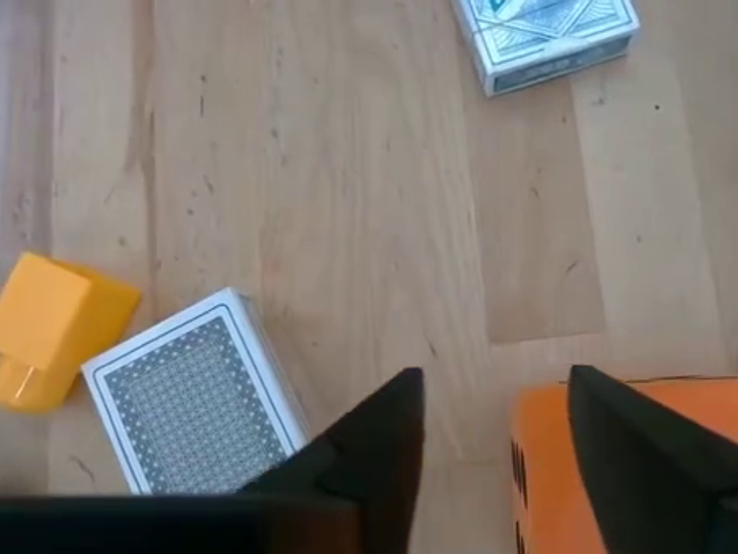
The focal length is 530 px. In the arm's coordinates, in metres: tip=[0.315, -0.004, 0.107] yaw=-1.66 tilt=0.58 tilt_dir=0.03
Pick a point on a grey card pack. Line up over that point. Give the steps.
Grey card pack: pixel (188, 400)
Where the gripper would land: (489, 398)
Gap right in the image ≈ -0.112 m
Gap up in the image ≈ -0.002 m
Image right, in the arm's axes = (cos(yaw), sin(yaw)) = (cos(-1.66), sin(-1.66)) = (-0.089, -0.996)
Image up, in the arm's axes = (-sin(yaw), cos(yaw)) = (0.996, -0.089)
Move = gap right × image right + gap up × image up = -0.112 × (-0.089, -0.996) + (-0.002) × (0.996, -0.089) = (0.008, 0.112) m
Target = tip + move = (0.315, -0.004) + (0.008, 0.112) = (0.323, 0.108) m
Distance to move = √(0.008² + 0.112²) = 0.112 m
Lined up before the move (within 0.02 m)? 0.112 ≥ 0.02, so no
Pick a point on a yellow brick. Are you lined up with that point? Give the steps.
Yellow brick: pixel (41, 326)
Where the gripper would land: (489, 398)
Gap right in the image ≈ -0.163 m
Gap up in the image ≈ 0.024 m
Image right, in the arm's axes = (cos(yaw), sin(yaw)) = (cos(-1.66), sin(-1.66)) = (-0.089, -0.996)
Image up, in the arm's axes = (-sin(yaw), cos(yaw)) = (0.996, -0.089)
Move = gap right × image right + gap up × image up = -0.163 × (-0.089, -0.996) + 0.024 × (0.996, -0.089) = (0.038, 0.160) m
Target = tip + move = (0.315, -0.004) + (0.038, 0.160) = (0.353, 0.156) m
Distance to move = √(0.038² + 0.160²) = 0.164 m
Lined up (within 0.02 m)? 0.164 ≥ 0.02, so no
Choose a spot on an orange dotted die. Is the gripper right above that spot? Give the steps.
Orange dotted die: pixel (569, 497)
Where the gripper would land: (489, 398)
Gap right in the image ≈ 0.017 m
Gap up in the image ≈ -0.026 m
Image right, in the arm's axes = (cos(yaw), sin(yaw)) = (cos(-1.66), sin(-1.66)) = (-0.089, -0.996)
Image up, in the arm's axes = (-sin(yaw), cos(yaw)) = (0.996, -0.089)
Move = gap right × image right + gap up × image up = 0.017 × (-0.089, -0.996) + (-0.026) × (0.996, -0.089) = (-0.027, -0.015) m
Target = tip + move = (0.315, -0.004) + (-0.027, -0.015) = (0.288, -0.019) m
Distance to move = √((-0.027)² + (-0.015)²) = 0.031 m
Lined up (within 0.02 m)? 0.031 ≥ 0.02, so no
